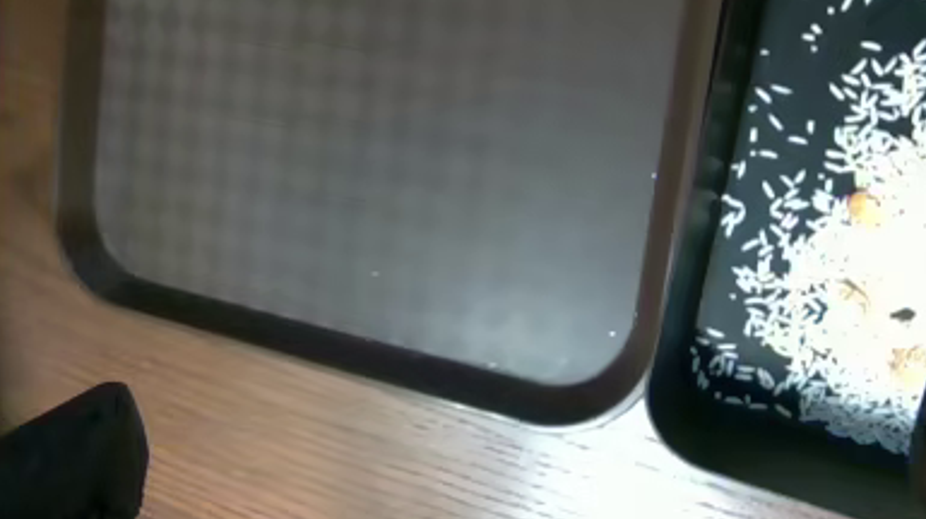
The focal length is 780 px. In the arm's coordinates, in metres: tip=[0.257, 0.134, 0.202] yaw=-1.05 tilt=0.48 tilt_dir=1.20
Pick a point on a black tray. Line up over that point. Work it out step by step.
Black tray: at (414, 282)
Where the gripper would land: (684, 228)
Gap right in the image: about -0.112 m
Gap up in the image: about -0.030 m
Image right, in the arm's axes = (cos(yaw), sin(yaw)) = (cos(-1.05), sin(-1.05)) = (0.498, -0.867)
Image up, in the arm's axes = (-sin(yaw), cos(yaw)) = (0.867, 0.498)
Move = gap right * image right + gap up * image up = -0.112 * (0.498, -0.867) + (-0.030) * (0.867, 0.498) = (-0.082, 0.082) m
Goal = tip + move = (0.257, 0.134) + (-0.082, 0.082) = (0.175, 0.216) m
Length of the move = sqrt((-0.082)^2 + 0.082^2) = 0.116 m
Lined up to begin with (within 0.02 m)? 0.116 >= 0.02, so no
